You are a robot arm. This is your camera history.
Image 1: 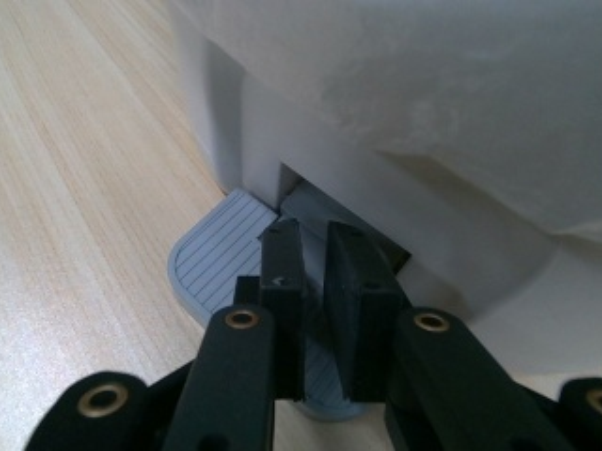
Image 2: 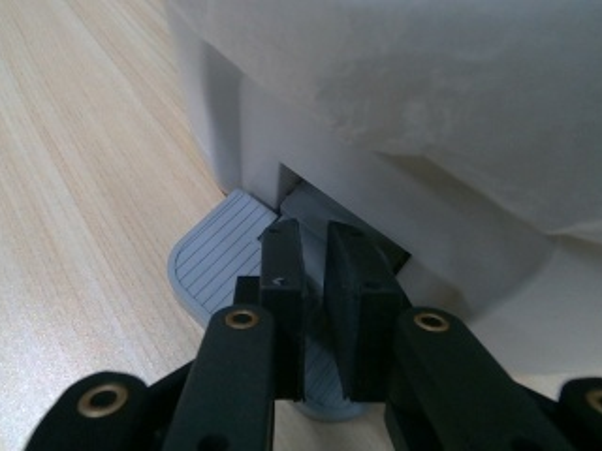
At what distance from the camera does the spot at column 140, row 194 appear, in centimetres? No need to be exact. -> 13
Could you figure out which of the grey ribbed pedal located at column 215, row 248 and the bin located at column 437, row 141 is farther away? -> grey ribbed pedal
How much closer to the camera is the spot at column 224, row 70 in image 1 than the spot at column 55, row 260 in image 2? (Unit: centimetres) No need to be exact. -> 3
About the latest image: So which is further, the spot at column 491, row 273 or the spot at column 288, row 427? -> spot at column 288, row 427
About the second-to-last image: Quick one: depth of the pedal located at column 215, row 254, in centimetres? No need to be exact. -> 11
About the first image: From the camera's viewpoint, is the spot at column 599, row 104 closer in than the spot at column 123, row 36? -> yes
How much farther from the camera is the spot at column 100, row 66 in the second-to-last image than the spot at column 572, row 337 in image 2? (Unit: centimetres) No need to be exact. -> 8
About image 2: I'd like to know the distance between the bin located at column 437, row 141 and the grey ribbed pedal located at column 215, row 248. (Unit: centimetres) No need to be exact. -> 8
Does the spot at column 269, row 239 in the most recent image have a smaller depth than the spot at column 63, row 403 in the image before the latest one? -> no
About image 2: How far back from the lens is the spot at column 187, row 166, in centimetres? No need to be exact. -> 14
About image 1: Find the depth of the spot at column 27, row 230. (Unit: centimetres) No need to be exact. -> 12
